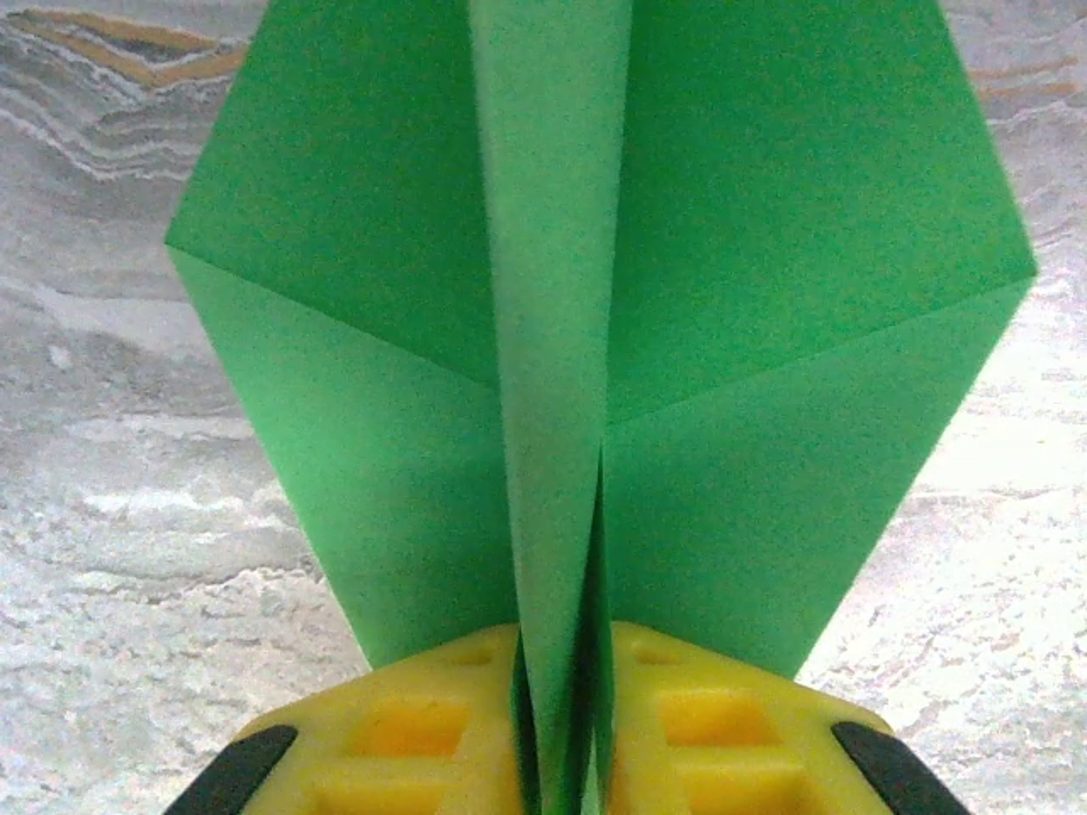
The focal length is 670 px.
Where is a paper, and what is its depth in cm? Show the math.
Location: (391, 258)
Edges: (282, 480), (986, 134)
Apparent span = √((986 - 282)² + (480 - 134)²) = 784 px
Real span ≈ 9.1 cm
Depth = focal length × real span / apparent span = 670 × 9.1 / 784 = 7.8 cm
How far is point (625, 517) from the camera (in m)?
0.081
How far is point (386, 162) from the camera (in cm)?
7.5
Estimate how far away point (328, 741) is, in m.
0.062
